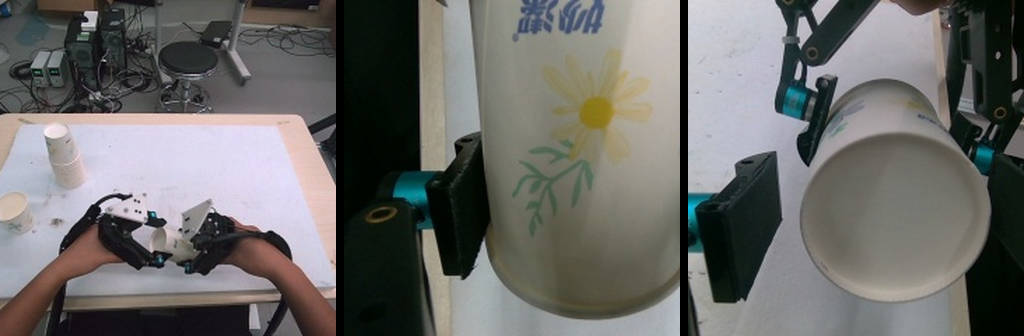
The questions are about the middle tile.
What's the camera's distance to the white paper cup near (590, 147), in cm? Roughly is fine. Write numbers in words.
=> seven centimetres
Find the distance between the spot at pixel (669, 139) and the camera. Measure in cm. Roughly is fine. Write numbers in words.
=> seven centimetres
Given 50 centimetres, is the spot at pixel (406, 66) nearer the camera than that?
=> yep
What distance is there between the spot at pixel (663, 118) and the white paper cup near (590, 147), in cm? Roughly is fine. Write numbers in words.
=> two centimetres
